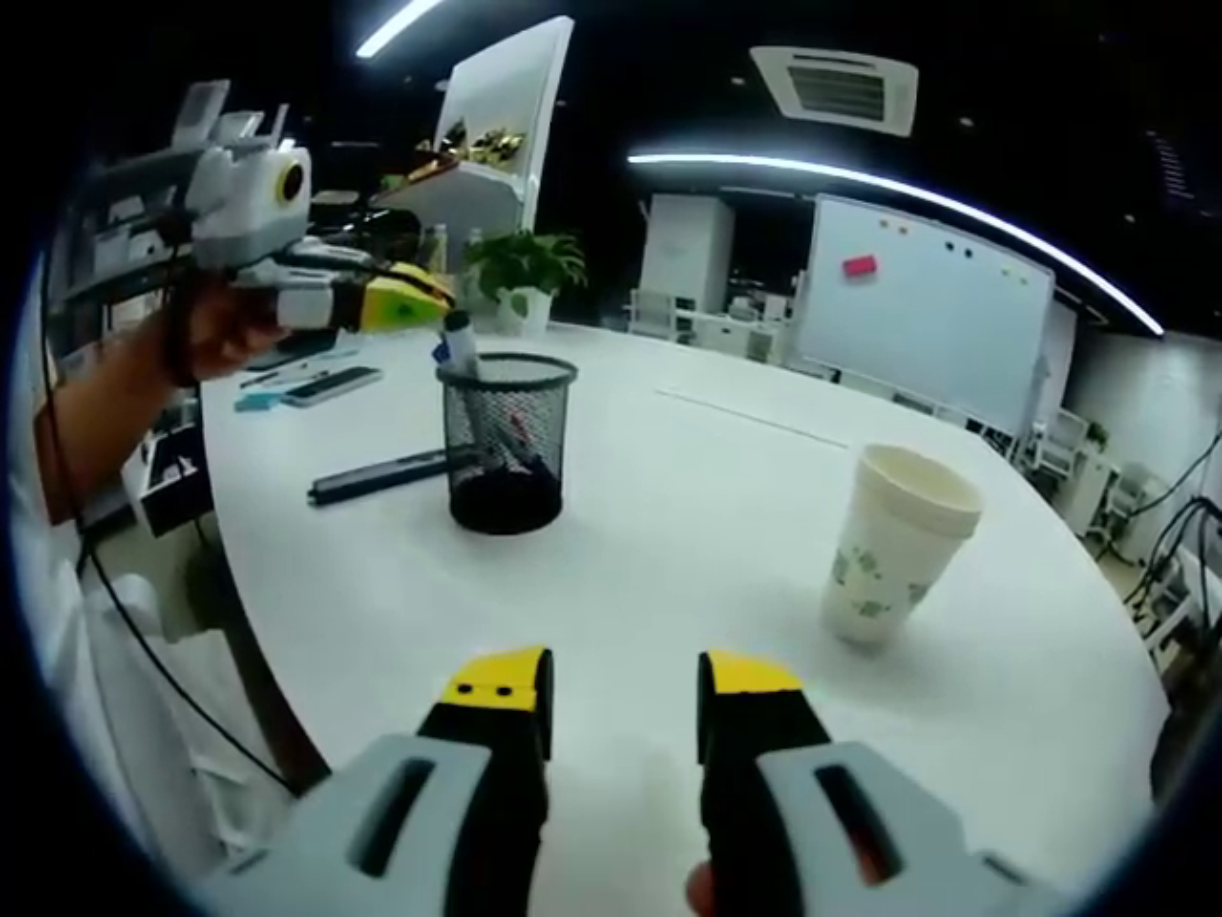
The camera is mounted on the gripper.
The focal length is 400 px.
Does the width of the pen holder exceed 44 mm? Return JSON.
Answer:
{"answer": true}
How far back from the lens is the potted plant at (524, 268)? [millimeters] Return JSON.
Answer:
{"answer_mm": 923}
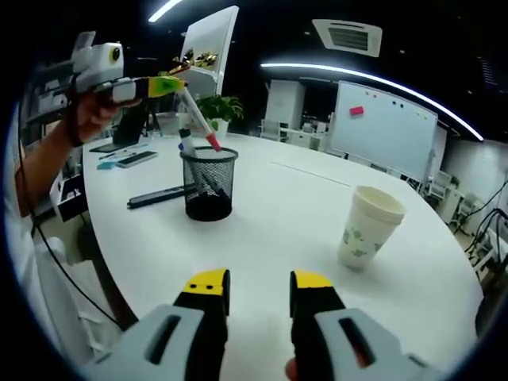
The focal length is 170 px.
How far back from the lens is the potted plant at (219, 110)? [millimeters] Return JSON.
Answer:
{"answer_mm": 930}
